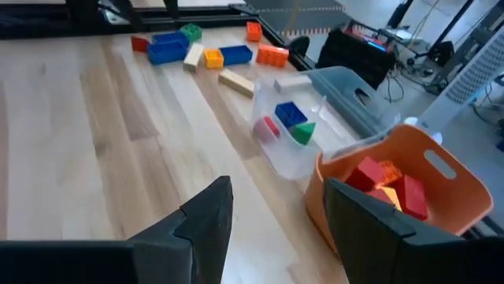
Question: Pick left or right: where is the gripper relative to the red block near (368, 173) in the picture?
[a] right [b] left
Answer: b

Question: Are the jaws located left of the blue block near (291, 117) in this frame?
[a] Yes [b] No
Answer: a

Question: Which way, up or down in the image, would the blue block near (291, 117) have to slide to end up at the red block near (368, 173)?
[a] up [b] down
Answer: b

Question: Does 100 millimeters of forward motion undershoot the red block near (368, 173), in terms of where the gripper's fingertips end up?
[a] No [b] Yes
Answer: b

